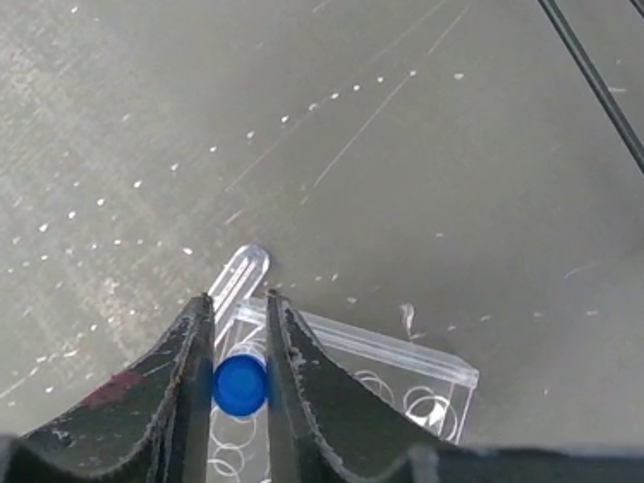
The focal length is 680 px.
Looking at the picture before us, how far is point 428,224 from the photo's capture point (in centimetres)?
24.0

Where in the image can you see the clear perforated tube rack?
[404,391]

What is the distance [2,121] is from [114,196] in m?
0.053

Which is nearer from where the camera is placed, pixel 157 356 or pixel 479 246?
pixel 157 356

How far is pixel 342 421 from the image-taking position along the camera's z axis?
0.272ft

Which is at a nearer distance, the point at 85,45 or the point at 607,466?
the point at 607,466

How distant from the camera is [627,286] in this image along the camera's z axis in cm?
23.8

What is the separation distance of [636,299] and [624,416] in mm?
39

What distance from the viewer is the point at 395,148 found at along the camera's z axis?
24.1cm

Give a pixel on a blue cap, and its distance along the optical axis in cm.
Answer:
(241, 385), 13.6 cm

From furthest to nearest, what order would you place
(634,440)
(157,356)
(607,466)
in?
(634,440), (157,356), (607,466)

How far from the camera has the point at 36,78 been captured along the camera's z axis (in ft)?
0.799

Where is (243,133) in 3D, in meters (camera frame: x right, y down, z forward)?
(-0.029, -0.039, 0.242)

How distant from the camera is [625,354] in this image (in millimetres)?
237

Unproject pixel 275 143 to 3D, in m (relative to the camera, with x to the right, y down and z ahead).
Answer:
(-0.017, -0.035, 0.242)

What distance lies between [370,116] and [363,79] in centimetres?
1.3

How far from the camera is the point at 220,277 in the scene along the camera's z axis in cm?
23.8

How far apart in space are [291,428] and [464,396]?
0.166m

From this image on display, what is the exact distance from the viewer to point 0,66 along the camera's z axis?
0.800 feet
